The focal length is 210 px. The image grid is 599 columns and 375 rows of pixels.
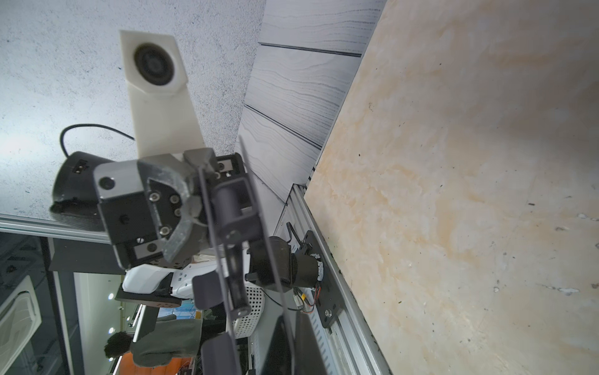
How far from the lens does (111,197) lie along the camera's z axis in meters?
0.13

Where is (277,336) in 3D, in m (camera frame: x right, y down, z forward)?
(-0.006, 0.047, 0.077)

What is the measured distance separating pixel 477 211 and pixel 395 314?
5.87 inches

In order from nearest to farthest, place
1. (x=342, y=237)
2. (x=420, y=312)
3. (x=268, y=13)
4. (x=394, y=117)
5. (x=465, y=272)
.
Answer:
1. (x=465, y=272)
2. (x=420, y=312)
3. (x=394, y=117)
4. (x=342, y=237)
5. (x=268, y=13)

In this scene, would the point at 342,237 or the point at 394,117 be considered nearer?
the point at 394,117

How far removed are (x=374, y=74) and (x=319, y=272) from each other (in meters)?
0.37

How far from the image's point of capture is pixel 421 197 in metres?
0.27

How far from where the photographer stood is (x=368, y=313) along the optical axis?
1.011 ft

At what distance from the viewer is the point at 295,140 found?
0.59 metres

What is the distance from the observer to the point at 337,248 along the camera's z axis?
40.0 centimetres

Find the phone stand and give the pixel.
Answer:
(227, 223)

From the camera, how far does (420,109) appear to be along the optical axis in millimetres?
293

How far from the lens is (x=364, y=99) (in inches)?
16.21

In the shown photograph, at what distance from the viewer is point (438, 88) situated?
27.3 cm

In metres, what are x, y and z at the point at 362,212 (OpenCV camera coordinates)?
(0.114, 0.021, 0.359)

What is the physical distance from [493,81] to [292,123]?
1.356ft

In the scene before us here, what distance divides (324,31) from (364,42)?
0.328ft

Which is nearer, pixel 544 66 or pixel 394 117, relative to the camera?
pixel 544 66
